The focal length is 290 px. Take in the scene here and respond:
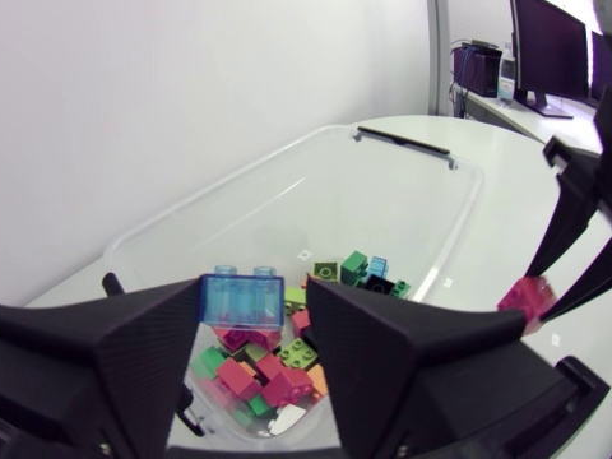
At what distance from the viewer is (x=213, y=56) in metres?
0.45

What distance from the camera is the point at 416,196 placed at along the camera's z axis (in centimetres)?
28.9

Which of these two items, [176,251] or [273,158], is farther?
[273,158]

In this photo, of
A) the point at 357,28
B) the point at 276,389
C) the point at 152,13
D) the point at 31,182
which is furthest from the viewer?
the point at 357,28

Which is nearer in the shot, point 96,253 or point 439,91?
point 96,253

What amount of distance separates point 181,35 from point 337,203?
0.39m

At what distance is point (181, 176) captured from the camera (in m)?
0.51

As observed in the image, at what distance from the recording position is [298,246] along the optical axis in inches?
13.24

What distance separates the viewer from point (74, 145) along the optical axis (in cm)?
32.8

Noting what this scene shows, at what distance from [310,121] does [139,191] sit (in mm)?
465

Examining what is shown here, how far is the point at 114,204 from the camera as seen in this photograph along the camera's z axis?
421 mm

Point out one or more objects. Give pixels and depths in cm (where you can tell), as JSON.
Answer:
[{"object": "clear container", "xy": [278, 190]}, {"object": "blue brick", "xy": [242, 298], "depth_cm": 10.2}]

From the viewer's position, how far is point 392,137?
275mm

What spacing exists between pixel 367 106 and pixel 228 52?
22.14 inches

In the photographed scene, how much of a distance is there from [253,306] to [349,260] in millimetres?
261

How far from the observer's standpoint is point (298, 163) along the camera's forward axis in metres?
0.29

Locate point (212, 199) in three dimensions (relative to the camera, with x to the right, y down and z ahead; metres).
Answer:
(-0.078, -0.025, 0.232)

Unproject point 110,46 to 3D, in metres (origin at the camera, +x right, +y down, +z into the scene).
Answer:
(-0.291, -0.284, 0.303)
